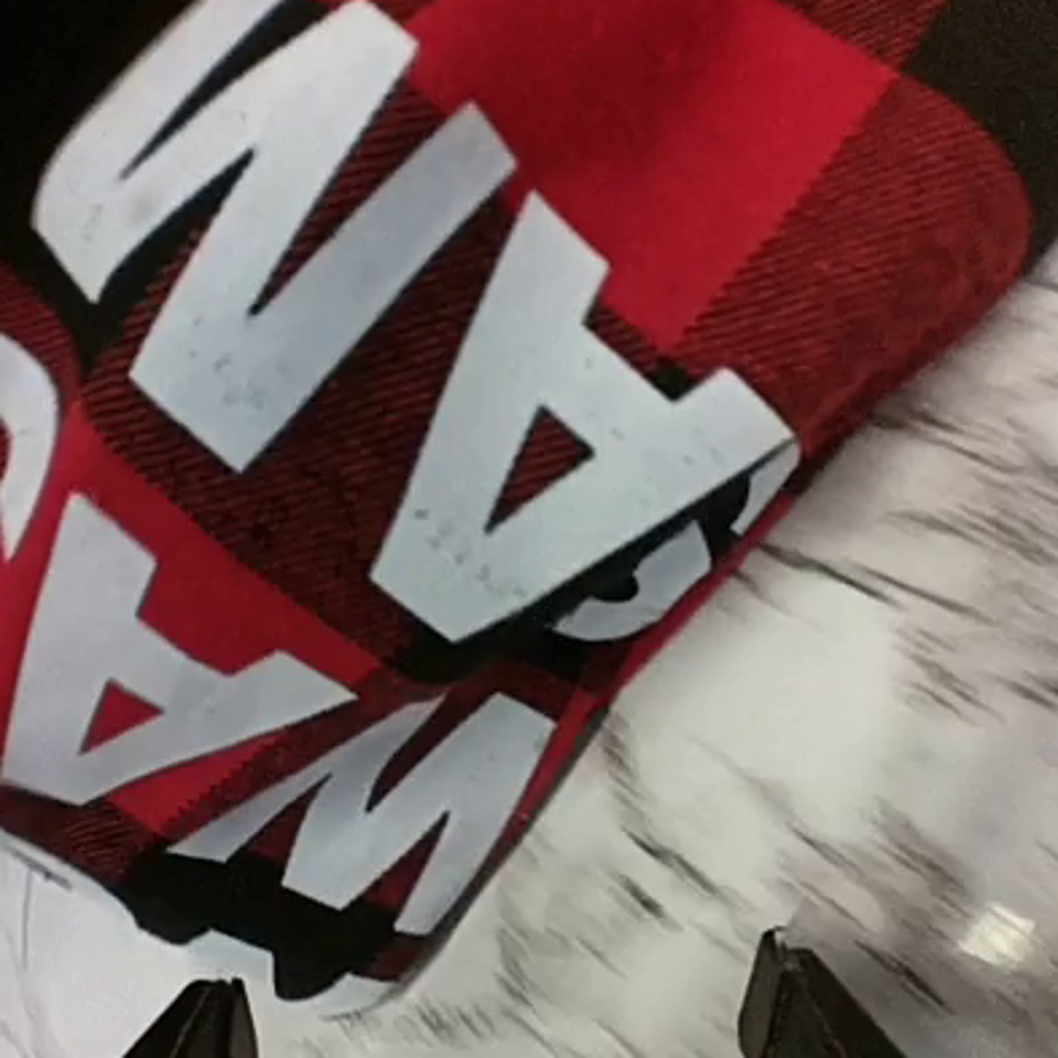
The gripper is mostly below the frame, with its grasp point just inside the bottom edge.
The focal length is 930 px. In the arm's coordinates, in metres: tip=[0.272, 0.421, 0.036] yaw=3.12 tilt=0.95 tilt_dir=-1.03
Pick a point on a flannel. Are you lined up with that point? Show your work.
Flannel: at (176, 319)
Where the gripper would land if lowered vertically: (592, 993)
Error right in the picture ≈ 0.001 m
Error up in the picture ≈ 0.066 m
Picture right, in the arm's axes = (cos(yaw), sin(yaw)) = (cos(3.12), sin(3.12)) = (-1.000, 0.022)
Picture up, in the arm's axes = (-sin(yaw), cos(yaw)) = (-0.022, -1.000)
Move = error right · picture right + error up · picture up = 0.001 · (-1.000, 0.022) + 0.066 · (-0.022, -1.000) = (-0.002, -0.066) m
Target = tip + move = (0.272, 0.421) + (-0.002, -0.066) = (0.270, 0.355) m
Length of the move = √((-0.002)² + (-0.066)²) = 0.066 m
Lined up (within 0.02 m)? 0.066 ≥ 0.02, so no
